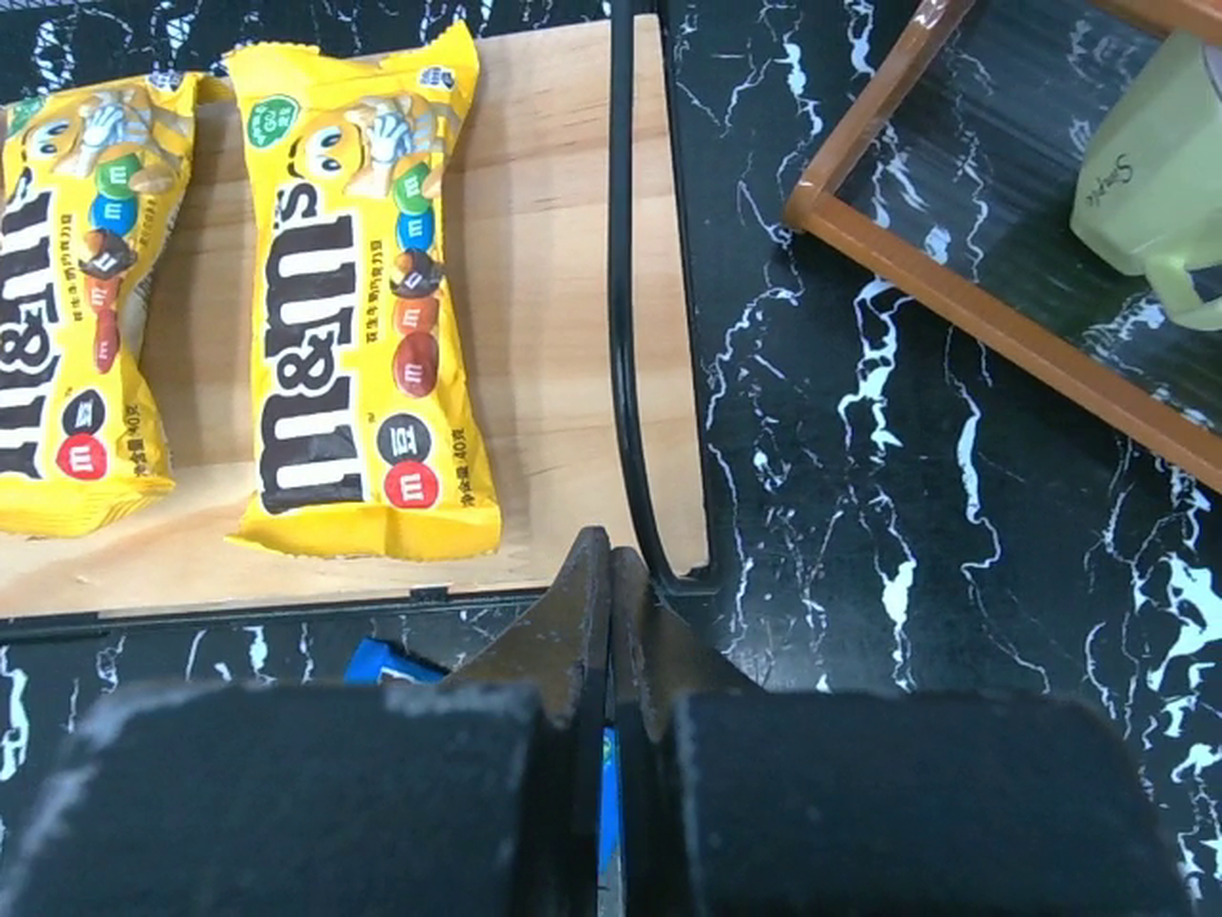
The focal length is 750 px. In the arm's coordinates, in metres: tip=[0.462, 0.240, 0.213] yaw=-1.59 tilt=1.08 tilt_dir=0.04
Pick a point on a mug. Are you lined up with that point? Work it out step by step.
Mug: at (1148, 201)
Going straight down, the gripper lands at: (668, 595)
Error right in the picture: about 0.183 m
Error up in the picture: about 0.137 m
Picture right, in the arm's axes = (cos(yaw), sin(yaw)) = (cos(-1.59), sin(-1.59)) = (-0.019, -1.000)
Picture up, in the arm's axes = (-sin(yaw), cos(yaw)) = (1.000, -0.019)
Move = error right * picture right + error up * picture up = 0.183 * (-0.019, -1.000) + 0.137 * (1.000, -0.019) = (0.134, -0.186) m
New position = tip + move = (0.462, 0.240) + (0.134, -0.186) = (0.596, 0.054) m
Distance to move = sqrt(0.134^2 + (-0.186)^2) = 0.229 m
Lined up (within 0.02 m)? 0.229 >= 0.02, so no
